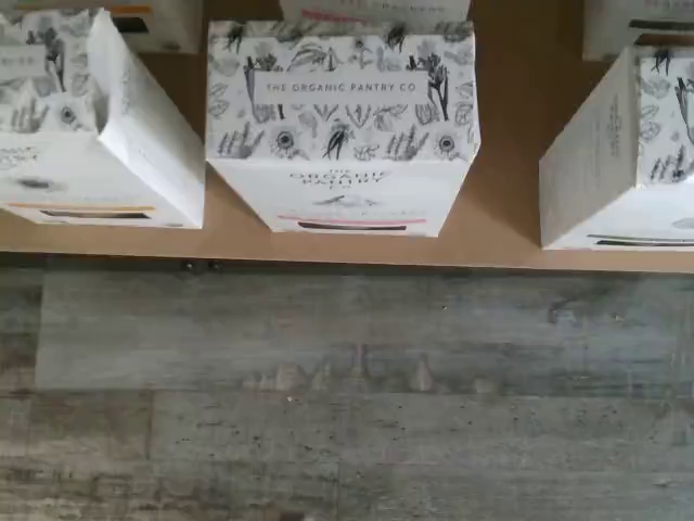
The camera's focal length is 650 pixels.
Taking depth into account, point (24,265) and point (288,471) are 275 mm apart.
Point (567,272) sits 528 mm from the camera.
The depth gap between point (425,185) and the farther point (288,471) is 189 mm.
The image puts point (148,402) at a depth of 524 mm.
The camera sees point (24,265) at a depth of 543 mm.
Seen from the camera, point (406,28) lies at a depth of 292 mm.
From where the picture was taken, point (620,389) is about 513 mm away.
